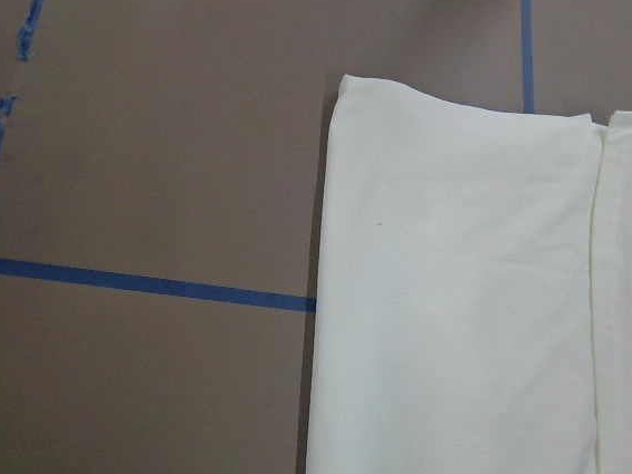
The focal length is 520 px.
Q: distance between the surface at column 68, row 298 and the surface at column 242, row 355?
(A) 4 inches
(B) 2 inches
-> (A)
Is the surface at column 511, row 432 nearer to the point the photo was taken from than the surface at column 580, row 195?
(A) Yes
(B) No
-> (A)
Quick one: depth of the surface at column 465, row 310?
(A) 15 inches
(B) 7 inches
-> (A)
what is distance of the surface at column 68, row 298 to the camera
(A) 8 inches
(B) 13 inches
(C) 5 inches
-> (B)
